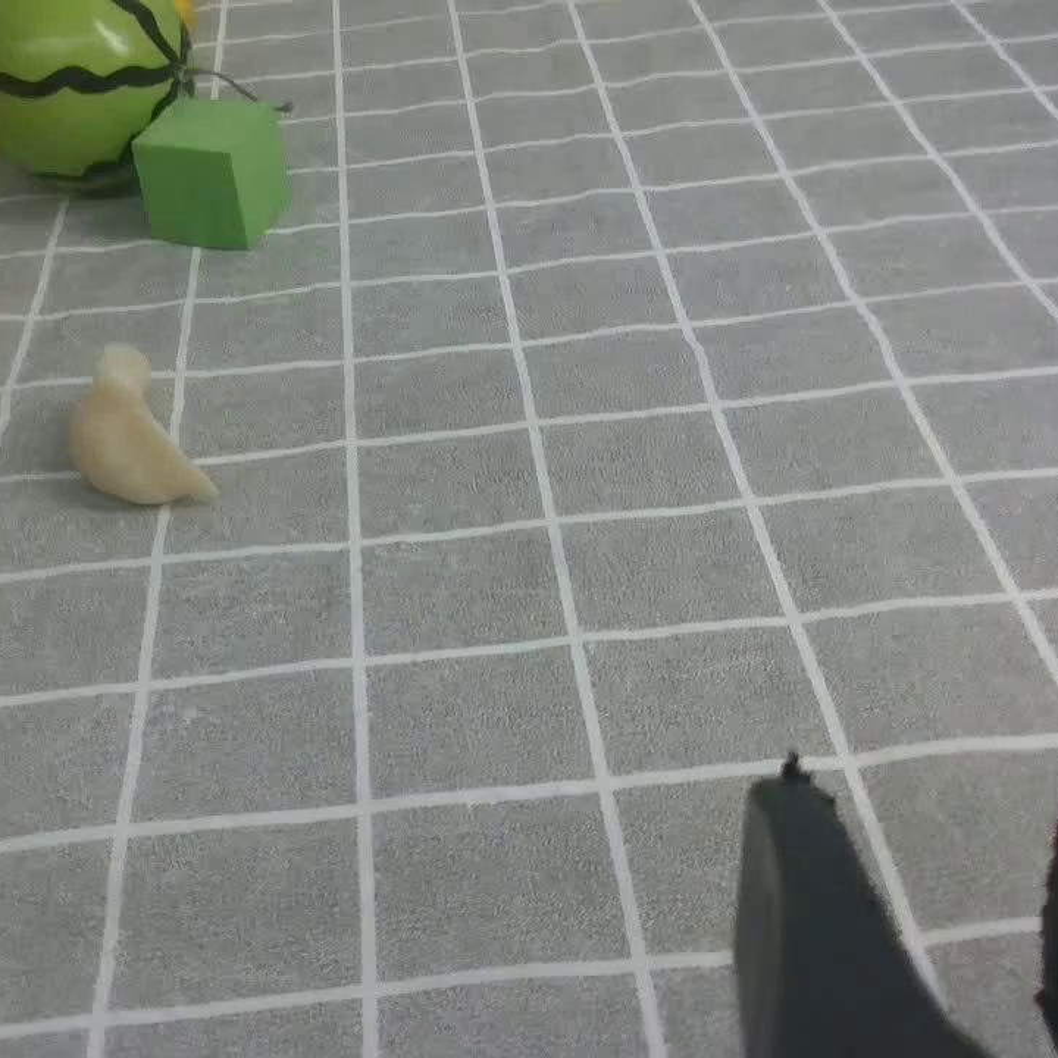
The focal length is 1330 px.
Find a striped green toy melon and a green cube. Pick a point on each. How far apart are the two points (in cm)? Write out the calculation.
Striped green toy melon: at (75, 63), depth ≈ 41.4 cm
Green cube: at (206, 152), depth ≈ 41.0 cm
Offset in the image plane ≈ 5.0 cm
Depth offset = 41.4 - 41.0 = 0.4 cm
Total distance = √(offset in the image plane² + depth offset²) = √(5.0² + 0.4²) = 5.0 cm
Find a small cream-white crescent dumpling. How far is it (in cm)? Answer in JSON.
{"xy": [128, 457], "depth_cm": 33.3}
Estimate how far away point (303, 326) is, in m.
0.40
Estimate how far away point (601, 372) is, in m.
0.36
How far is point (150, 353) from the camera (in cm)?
39.1
